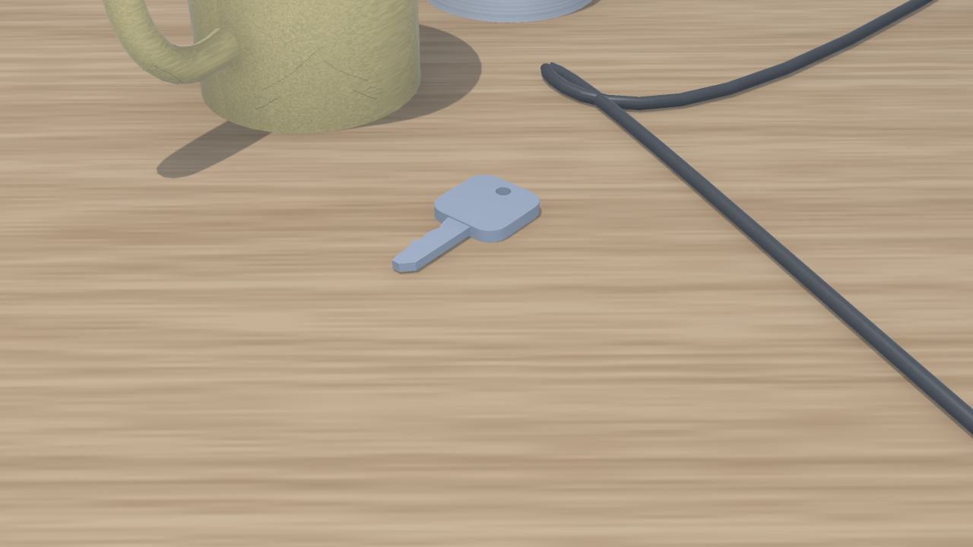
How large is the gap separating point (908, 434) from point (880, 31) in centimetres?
19.6

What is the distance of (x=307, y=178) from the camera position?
1.102ft

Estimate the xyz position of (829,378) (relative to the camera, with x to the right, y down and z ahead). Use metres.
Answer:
(0.073, 0.022, 0.269)

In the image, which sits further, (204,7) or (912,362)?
(204,7)

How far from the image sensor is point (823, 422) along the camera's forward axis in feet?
0.845

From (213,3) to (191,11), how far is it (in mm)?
16

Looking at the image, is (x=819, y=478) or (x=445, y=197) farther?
(x=445, y=197)

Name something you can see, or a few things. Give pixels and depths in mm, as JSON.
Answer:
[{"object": "key", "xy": [473, 217], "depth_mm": 314}]

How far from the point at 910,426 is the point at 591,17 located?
20.8cm

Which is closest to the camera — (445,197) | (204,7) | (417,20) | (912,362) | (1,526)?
(1,526)

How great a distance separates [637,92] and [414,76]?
67 millimetres

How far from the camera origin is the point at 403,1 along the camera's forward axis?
1.157 ft

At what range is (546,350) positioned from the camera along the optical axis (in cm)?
27.6

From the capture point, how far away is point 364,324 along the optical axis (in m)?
0.284

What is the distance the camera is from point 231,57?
343mm

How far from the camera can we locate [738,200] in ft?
1.072

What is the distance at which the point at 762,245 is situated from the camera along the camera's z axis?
306 millimetres

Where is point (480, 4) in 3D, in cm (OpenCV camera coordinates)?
(-0.2, -8.9, 41.4)
